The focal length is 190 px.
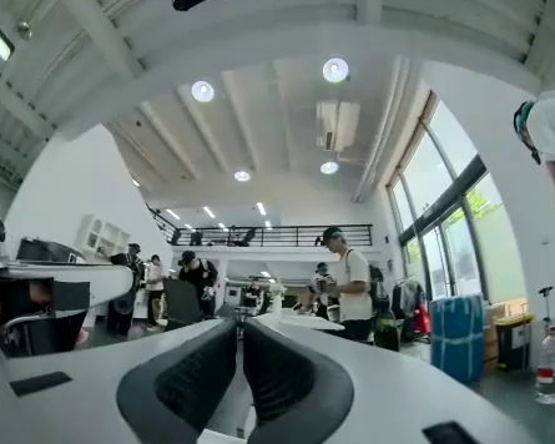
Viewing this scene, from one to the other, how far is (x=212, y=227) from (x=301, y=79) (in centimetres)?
612.6

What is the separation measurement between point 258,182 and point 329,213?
2935mm

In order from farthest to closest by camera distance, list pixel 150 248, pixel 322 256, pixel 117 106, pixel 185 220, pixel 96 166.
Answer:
pixel 185 220 → pixel 322 256 → pixel 150 248 → pixel 96 166 → pixel 117 106

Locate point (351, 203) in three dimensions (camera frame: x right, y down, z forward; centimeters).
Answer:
(263.6, -64.7, 672.5)

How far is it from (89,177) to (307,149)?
6.097 metres

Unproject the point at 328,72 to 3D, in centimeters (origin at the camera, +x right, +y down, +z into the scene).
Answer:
(111.6, -293.1, 324.5)

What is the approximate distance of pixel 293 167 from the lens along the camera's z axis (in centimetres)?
706.5

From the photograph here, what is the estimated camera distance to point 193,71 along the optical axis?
1.117 meters

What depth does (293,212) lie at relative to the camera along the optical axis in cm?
681.1

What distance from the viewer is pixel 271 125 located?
563.4cm

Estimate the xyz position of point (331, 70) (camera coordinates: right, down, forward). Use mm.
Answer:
(1159, -2951, 3191)

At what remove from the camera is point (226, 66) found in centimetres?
111.9

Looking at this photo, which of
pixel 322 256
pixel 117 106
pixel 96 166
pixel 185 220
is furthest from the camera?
pixel 185 220

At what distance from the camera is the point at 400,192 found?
507.3 centimetres

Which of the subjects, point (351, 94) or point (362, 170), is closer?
point (351, 94)

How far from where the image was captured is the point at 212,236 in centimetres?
756.0

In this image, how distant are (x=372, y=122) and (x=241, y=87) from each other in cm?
366.3

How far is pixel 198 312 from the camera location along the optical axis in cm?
163.9

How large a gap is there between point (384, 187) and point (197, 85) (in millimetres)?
5921

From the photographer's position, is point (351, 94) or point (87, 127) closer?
point (87, 127)

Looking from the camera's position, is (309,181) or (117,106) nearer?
(117,106)

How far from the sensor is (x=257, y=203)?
706.9cm

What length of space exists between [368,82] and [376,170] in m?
2.458
